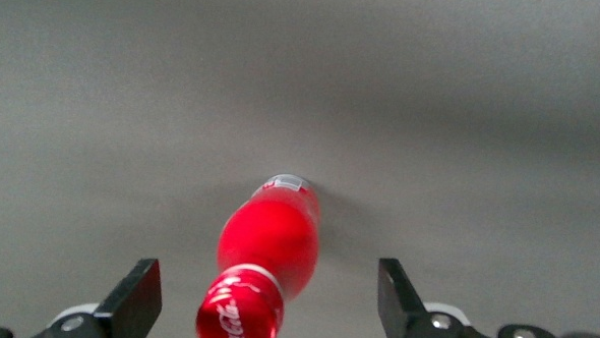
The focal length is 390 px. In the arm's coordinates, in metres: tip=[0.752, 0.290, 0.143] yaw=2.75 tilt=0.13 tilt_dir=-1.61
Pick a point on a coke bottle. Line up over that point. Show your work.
Coke bottle: pixel (264, 245)
Spot straight below the gripper: (264, 267)
Error right in the image ≈ 0.000 m
Error up in the image ≈ 0.008 m
Image right, in the arm's axes = (cos(yaw), sin(yaw)) = (cos(2.75), sin(2.75)) = (-0.924, 0.382)
Image up, in the arm's axes = (-sin(yaw), cos(yaw)) = (-0.382, -0.924)
Move = error right × image right + error up × image up = 0.000 × (-0.924, 0.382) + 0.008 × (-0.382, -0.924) = (-0.003, -0.007) m
Target = tip + move = (0.752, 0.290) + (-0.003, -0.007) = (0.749, 0.283) m
Length of the move = √((-0.003)² + (-0.007)²) = 0.008 m
Already lined up (within 0.02 m)? 0.008 < 0.02, so yes
